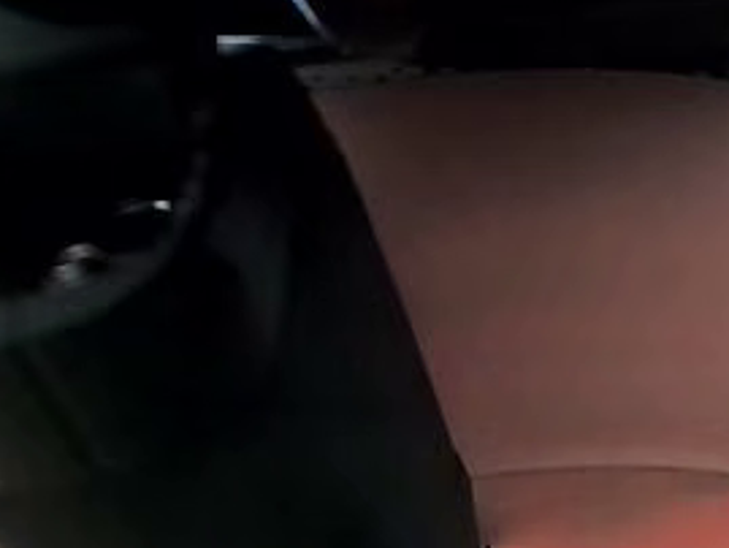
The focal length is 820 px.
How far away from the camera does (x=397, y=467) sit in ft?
0.203

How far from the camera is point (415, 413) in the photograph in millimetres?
64

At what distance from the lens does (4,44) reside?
0.189 feet

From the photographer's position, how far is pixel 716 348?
77 millimetres

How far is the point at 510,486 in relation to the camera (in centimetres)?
8.2

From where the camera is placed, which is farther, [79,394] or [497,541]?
[497,541]

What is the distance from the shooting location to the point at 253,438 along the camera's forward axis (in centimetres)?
5.6

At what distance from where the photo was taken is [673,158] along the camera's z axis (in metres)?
0.069

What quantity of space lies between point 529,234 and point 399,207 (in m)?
0.012

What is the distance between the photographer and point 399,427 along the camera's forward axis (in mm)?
62

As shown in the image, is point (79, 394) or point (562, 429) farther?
point (562, 429)

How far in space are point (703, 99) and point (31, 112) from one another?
0.051m

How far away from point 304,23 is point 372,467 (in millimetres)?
34

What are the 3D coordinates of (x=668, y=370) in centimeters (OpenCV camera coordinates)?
(2.9, 0.9, 7.6)

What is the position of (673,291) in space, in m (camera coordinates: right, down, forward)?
(0.029, 0.002, 0.074)

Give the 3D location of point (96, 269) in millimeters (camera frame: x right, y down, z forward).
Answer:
(-16, 0, 53)

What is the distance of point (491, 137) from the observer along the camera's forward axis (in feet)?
0.239

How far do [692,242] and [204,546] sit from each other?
49 mm

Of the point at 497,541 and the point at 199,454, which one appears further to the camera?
the point at 497,541

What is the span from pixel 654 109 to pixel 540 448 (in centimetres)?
3.3
